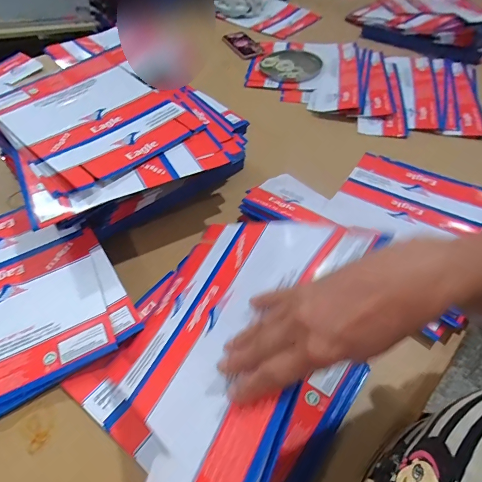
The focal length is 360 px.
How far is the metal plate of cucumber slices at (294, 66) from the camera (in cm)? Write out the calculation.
Endpoints: (259, 66), (322, 66)
True span ≈ 17.6 cm
Span in pixels = 322 - 259 = 63 px
Distance = focal length · true span / span in pixels = 360 · 17.6 / 63 = 100.6 cm
